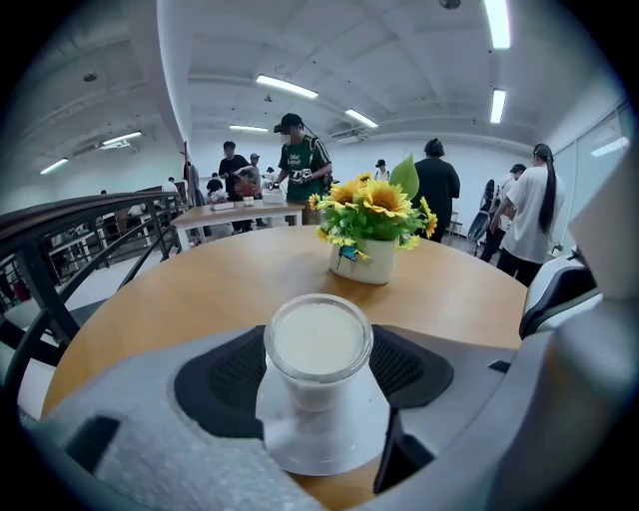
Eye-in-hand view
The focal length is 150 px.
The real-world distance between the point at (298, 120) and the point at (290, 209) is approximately 89.4 centimeters.
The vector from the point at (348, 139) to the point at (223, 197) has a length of 579.0 centimeters.
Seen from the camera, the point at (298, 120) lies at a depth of 113.7 centimeters.
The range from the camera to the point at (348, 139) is 495.0 centimeters.
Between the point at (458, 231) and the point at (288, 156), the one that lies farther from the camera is the point at (458, 231).
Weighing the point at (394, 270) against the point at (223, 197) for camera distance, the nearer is the point at (394, 270).
